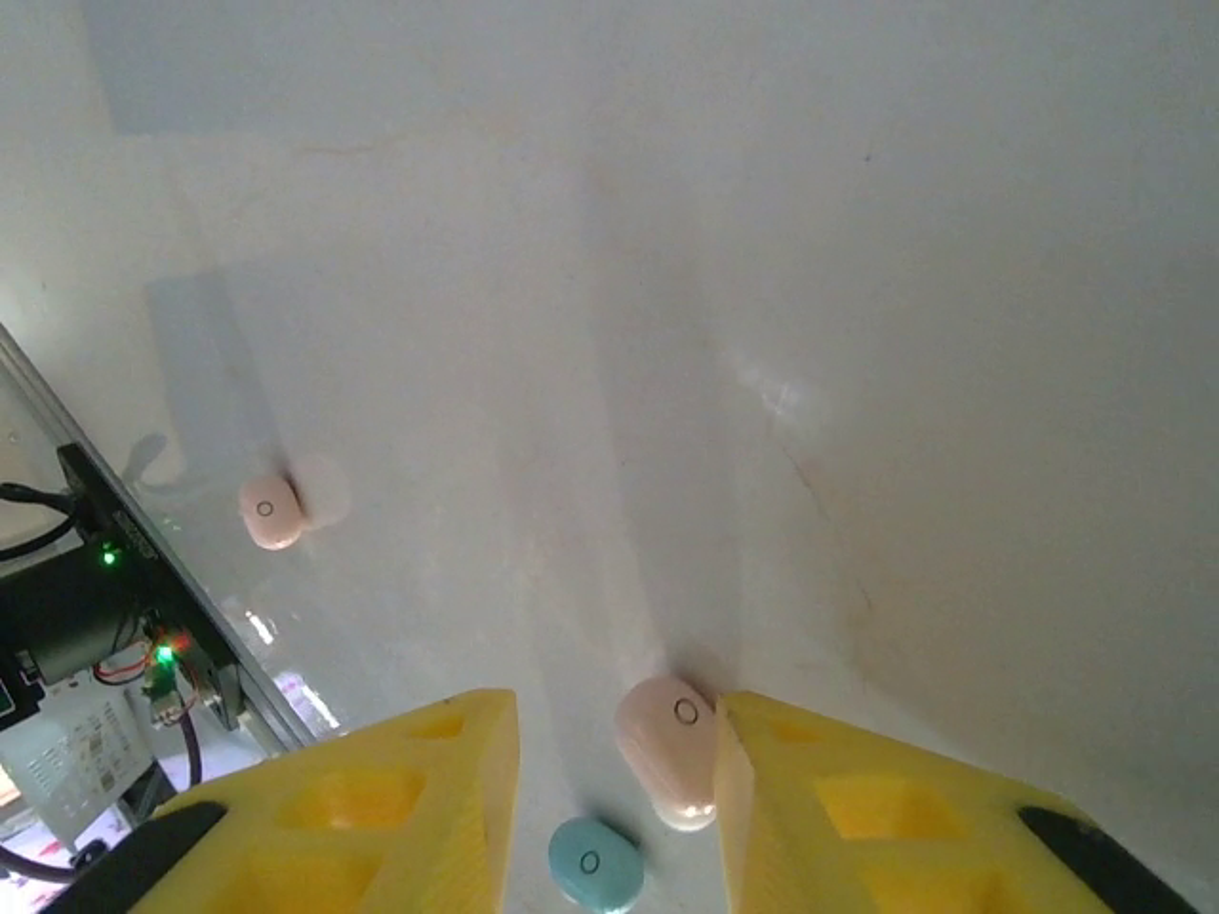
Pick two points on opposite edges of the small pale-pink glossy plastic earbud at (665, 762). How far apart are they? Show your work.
True size ≈ 2.2 cm
Endpoints: (665, 676), (665, 823)
Size in pixels = 823 − 676 = 147 px
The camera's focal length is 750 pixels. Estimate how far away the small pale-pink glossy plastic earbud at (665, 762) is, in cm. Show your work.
Depth = focal length × true size / size in pixels = 750 × 2.2 / 147 = 11.2 cm
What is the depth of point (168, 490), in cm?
32.2
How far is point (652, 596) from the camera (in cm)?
11.9
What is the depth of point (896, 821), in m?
0.071
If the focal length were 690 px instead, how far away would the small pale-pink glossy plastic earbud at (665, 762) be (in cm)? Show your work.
Depth = focal length × true size / size in pixels = 690 × 2.2 / 147 = 10.3 cm
